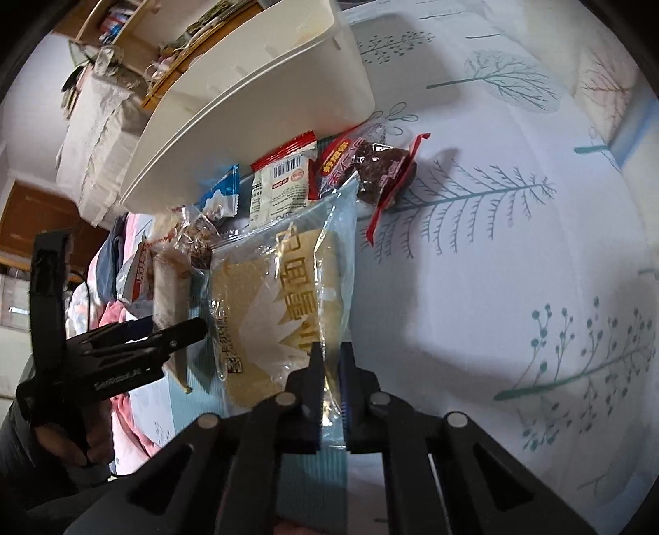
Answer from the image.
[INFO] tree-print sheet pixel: (x=514, y=246)
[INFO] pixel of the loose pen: Not in view
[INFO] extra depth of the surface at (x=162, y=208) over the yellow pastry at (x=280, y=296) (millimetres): 111
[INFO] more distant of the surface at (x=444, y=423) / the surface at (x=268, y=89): surface at (x=268, y=89)
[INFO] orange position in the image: No orange visible
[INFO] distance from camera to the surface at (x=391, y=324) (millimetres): 140
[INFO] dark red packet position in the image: (x=379, y=164)
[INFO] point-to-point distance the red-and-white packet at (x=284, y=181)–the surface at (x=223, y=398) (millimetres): 189
